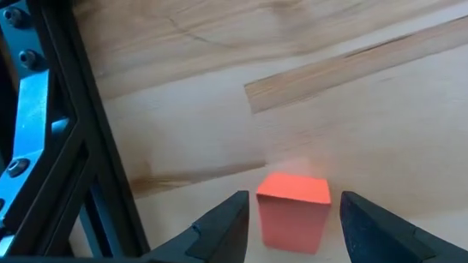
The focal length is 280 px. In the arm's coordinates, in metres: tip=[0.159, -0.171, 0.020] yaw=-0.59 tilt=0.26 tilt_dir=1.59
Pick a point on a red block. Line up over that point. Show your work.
Red block: pixel (284, 189)
Spot straight below the gripper: (302, 191)
Gap right in the picture ≈ -0.007 m
Gap up in the picture ≈ 0.002 m
Picture right, in the arm's axes = (cos(yaw), sin(yaw)) = (cos(-0.59), sin(-0.59)) = (0.831, -0.556)
Picture up, in the arm's axes = (-sin(yaw), cos(yaw)) = (0.556, 0.831)
Move = gap right · picture right + gap up · picture up = -0.007 · (0.831, -0.556) + 0.002 · (0.556, 0.831) = (-0.005, 0.006) m
Target = tip + move = (0.159, -0.171) + (-0.005, 0.006) = (0.154, -0.165) m
Length of the move = √((-0.005)² + 0.006²) = 0.008 m
Lined up before moving (within 0.02 m)? 0.008 < 0.02, so yes
